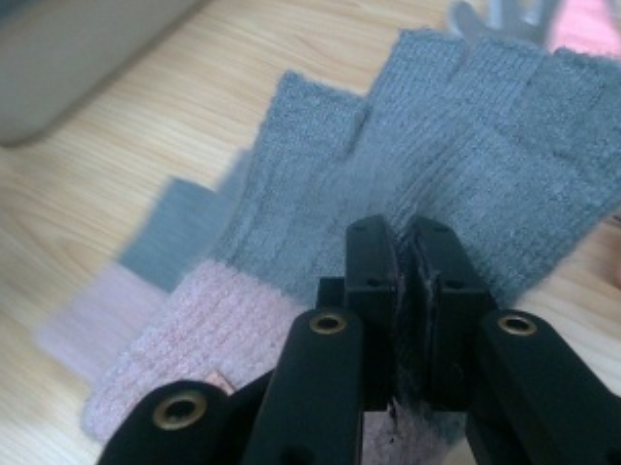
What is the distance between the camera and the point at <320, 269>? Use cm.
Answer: about 10.2 centimeters
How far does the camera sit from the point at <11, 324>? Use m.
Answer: about 0.252 meters
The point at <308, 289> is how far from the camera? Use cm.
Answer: about 10.1 centimeters
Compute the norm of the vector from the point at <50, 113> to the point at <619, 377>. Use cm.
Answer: about 37.8 centimeters
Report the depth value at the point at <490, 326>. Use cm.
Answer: about 7.0 centimeters
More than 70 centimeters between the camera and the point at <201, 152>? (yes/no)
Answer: no
